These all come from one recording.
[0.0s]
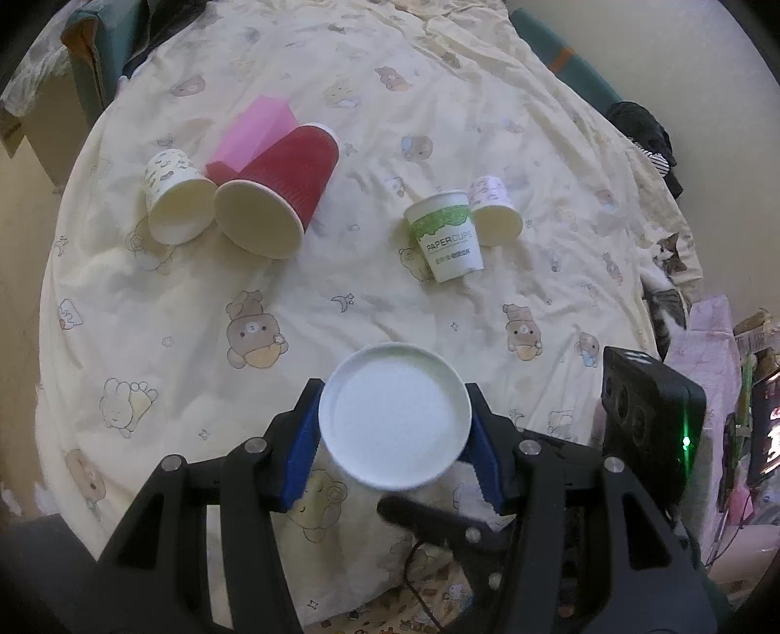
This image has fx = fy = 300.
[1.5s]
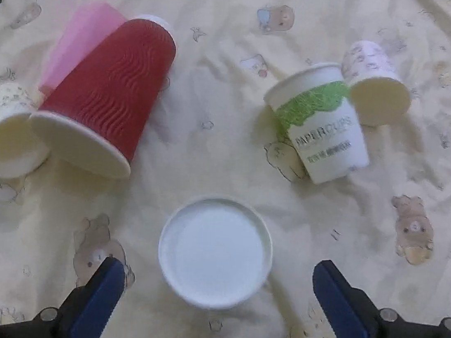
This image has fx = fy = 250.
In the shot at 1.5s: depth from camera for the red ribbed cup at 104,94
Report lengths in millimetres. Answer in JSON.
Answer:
{"estimate_mm": 140}
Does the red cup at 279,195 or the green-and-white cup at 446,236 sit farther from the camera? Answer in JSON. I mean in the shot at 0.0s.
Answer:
{"estimate": "green-and-white cup"}
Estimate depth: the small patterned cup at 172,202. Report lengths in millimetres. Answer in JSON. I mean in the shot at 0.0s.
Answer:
{"estimate_mm": 181}
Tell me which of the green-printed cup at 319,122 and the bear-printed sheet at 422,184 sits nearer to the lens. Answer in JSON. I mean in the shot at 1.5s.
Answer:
{"estimate": "green-printed cup"}
